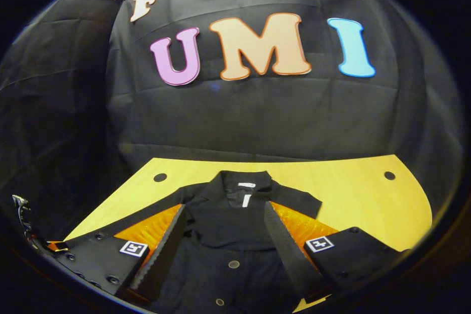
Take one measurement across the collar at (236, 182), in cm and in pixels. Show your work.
Real span ≈ 20.1 cm
Endpoints: (205, 187), (271, 178)
Span in the image = √((271 − 205)² + (187 − 178)²) = 67 px
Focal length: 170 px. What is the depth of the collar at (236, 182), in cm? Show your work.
Depth = focal length × real span ÷ span in the image = 170 × 20.1 ÷ 67 = 51.0 cm
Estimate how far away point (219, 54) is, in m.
0.57
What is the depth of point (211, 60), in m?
0.60
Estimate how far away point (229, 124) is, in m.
0.71
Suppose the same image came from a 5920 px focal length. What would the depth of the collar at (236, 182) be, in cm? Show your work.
Depth = focal length × real span ÷ span in the image = 5920 × 20.1 ÷ 67 = 1776.0 cm
